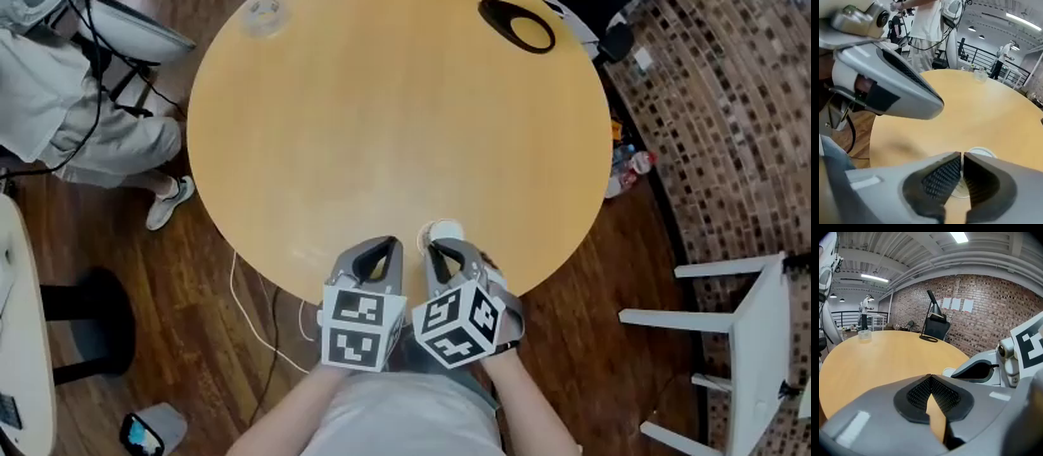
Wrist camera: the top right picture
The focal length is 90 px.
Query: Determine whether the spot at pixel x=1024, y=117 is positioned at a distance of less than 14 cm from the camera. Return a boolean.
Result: False
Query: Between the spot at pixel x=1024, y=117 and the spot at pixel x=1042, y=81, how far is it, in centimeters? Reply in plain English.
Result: 340.1 cm
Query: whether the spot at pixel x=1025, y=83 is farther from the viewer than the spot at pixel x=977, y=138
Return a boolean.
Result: True
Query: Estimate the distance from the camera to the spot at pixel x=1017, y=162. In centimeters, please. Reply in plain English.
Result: The depth is 15.7 cm.
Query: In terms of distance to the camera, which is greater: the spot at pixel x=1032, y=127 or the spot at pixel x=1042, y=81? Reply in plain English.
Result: The spot at pixel x=1042, y=81 is the farther one.
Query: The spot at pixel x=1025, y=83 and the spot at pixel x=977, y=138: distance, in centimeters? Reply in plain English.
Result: It's about 488.1 cm.
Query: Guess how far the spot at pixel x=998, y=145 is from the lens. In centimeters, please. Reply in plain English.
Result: I'd estimate 20.1 cm.
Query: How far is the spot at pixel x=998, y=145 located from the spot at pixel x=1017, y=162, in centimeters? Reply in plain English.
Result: Somewhere around 7.5 cm.
